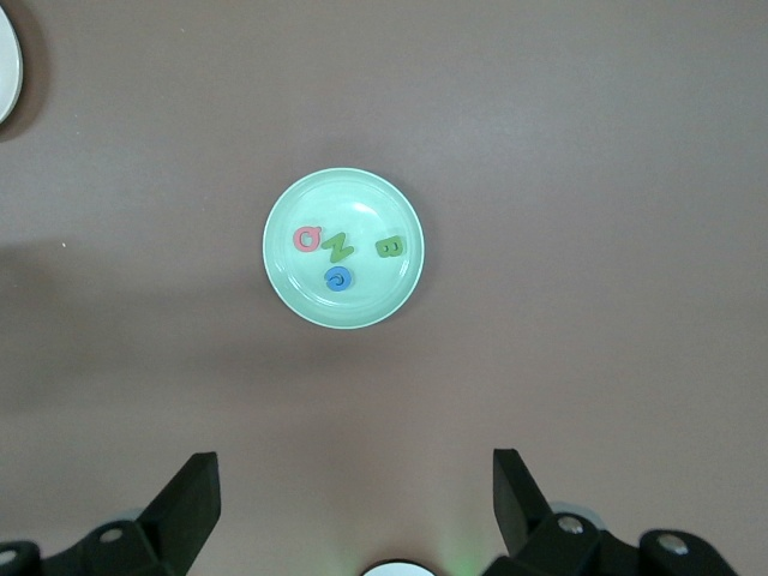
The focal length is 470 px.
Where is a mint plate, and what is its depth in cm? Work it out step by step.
Location: (349, 198)
Endpoints: (263, 249), (425, 249)
Apparent size = 425 − 263 = 162 px
Real size ≈ 19.9 cm
Depth = focal length × real size / apparent size = 470 × 19.9 / 162 = 57.7 cm
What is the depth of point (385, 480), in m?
0.654
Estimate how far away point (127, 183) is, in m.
0.586
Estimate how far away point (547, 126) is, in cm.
55.6
